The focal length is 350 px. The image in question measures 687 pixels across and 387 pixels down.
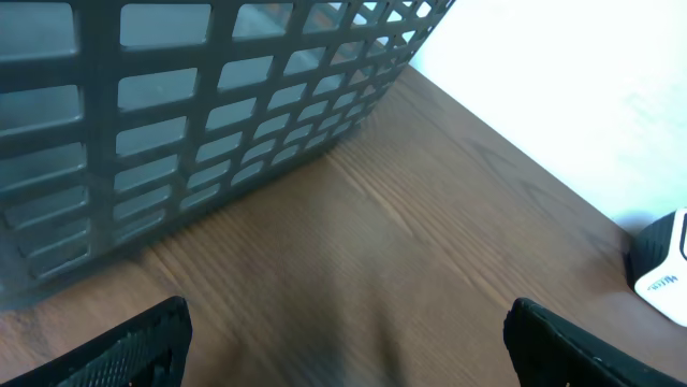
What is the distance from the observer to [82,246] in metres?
0.155

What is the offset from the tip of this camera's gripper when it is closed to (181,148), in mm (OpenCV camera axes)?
(-69, -53, 52)

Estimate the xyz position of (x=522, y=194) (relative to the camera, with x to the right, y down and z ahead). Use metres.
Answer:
(0.244, 0.000, 0.482)

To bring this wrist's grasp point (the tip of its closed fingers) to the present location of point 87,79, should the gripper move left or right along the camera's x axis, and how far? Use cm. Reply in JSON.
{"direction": "left", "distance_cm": 6.8}

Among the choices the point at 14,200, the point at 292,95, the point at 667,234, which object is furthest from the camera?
the point at 667,234

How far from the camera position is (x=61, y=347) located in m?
0.174

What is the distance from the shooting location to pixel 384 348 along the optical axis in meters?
0.248

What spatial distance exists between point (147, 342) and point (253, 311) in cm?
15.7

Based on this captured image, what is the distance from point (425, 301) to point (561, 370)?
0.740ft

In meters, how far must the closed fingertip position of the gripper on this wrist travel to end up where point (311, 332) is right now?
0.152

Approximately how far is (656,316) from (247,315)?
0.502 m

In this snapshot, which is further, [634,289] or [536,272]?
[634,289]

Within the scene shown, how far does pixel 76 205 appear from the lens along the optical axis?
0.427 feet

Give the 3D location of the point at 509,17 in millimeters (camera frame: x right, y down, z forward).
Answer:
(238, -257, 504)

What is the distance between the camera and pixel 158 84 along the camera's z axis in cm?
26.3

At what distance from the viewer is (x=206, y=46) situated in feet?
0.368

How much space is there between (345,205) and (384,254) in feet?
0.186

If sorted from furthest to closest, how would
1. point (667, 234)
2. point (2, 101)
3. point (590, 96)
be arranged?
1. point (590, 96)
2. point (667, 234)
3. point (2, 101)

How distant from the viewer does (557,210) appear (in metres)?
0.499

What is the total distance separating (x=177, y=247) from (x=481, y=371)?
0.244 meters

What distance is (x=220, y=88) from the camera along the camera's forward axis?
133mm

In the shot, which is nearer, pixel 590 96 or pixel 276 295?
pixel 276 295

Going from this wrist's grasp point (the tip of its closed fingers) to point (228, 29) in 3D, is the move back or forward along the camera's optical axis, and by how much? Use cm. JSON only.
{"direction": "forward", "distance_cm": 1.8}

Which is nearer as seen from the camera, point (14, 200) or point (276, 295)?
point (14, 200)

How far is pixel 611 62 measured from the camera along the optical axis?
467 millimetres

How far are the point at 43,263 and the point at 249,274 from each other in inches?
4.58

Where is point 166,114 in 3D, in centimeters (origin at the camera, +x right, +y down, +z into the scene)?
(-6.4, -2.8, 12.3)
